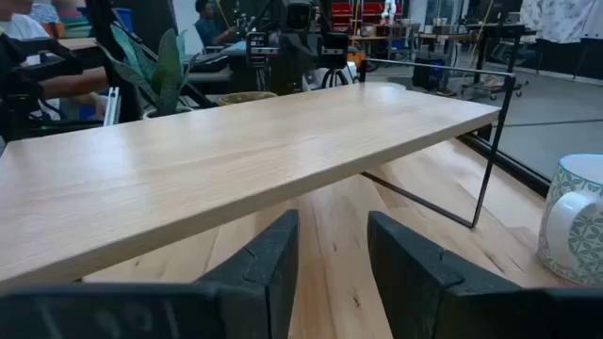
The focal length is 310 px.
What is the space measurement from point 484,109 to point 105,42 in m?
0.745

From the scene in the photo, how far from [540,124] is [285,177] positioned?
14.476 ft

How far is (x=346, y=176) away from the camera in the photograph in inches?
8.65

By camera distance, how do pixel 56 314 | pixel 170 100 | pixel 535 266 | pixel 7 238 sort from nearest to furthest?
pixel 56 314 < pixel 7 238 < pixel 535 266 < pixel 170 100

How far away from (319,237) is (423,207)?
0.159 metres

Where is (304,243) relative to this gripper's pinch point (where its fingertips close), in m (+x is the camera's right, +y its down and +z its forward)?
(-0.009, 0.065, 0.244)

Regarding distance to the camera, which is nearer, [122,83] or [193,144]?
[193,144]

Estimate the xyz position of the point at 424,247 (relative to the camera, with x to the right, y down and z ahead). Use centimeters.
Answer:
(3.0, 1.8, 7.4)

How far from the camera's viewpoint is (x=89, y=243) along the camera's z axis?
5.59 inches

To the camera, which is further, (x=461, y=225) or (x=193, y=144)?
(x=461, y=225)

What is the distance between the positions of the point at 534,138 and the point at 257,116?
3820 millimetres

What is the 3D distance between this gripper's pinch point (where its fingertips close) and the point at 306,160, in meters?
0.116

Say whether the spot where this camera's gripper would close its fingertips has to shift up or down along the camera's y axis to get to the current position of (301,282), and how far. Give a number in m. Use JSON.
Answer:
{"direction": "down", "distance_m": 0.090}

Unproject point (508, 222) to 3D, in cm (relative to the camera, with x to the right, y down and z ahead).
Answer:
(26.1, 6.5, 38.6)

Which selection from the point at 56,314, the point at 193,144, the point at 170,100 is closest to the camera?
the point at 56,314

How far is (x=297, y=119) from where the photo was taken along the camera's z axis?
0.314 m

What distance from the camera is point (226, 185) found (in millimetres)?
191

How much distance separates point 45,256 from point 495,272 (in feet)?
1.191

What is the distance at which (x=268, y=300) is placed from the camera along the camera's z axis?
6.2cm

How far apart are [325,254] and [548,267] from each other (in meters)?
0.232

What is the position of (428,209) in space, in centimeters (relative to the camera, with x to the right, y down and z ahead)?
(17.0, 5.2, 41.6)

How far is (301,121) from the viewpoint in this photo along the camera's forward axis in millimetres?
303

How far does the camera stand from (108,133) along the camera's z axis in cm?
27.9

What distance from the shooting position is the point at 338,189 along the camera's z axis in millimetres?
470

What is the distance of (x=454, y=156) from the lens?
1.883ft

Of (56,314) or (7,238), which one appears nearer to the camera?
(56,314)

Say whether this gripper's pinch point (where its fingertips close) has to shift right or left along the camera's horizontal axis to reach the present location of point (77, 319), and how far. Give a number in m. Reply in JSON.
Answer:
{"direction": "left", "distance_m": 0.037}
